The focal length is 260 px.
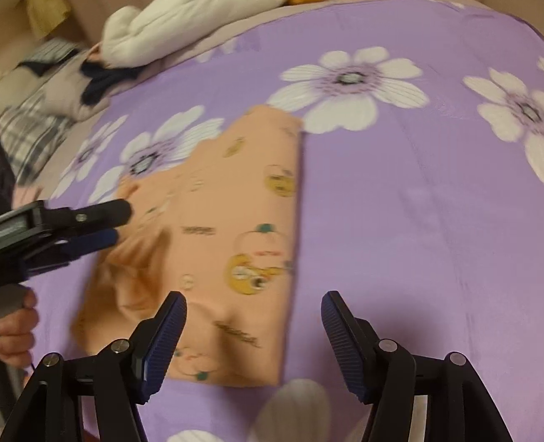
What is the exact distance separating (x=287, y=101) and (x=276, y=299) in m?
0.273

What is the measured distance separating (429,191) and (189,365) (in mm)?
236

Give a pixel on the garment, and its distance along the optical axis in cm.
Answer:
[232,235], 18.3 cm

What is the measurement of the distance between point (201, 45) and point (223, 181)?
21.27 inches

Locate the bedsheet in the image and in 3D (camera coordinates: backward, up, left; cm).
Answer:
[444,214], at (-17.5, 0.6, -14.1)

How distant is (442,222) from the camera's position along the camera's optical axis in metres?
0.172

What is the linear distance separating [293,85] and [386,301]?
0.331m

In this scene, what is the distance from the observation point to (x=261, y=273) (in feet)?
0.557

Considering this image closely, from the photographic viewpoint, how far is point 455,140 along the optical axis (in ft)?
0.693

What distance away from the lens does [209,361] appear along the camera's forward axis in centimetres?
15.6

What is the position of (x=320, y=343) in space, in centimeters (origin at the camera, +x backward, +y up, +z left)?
(-15.1, -7.9, -3.2)

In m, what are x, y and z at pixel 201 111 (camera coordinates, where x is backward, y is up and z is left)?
(-0.389, 0.182, 0.115)

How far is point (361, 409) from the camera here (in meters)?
0.119

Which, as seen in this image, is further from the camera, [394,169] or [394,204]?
[394,169]

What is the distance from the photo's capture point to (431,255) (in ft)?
0.530

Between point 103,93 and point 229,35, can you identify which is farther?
point 103,93

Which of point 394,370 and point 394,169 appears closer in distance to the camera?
point 394,370

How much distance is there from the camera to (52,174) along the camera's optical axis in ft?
1.746

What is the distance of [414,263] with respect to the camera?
0.534 feet
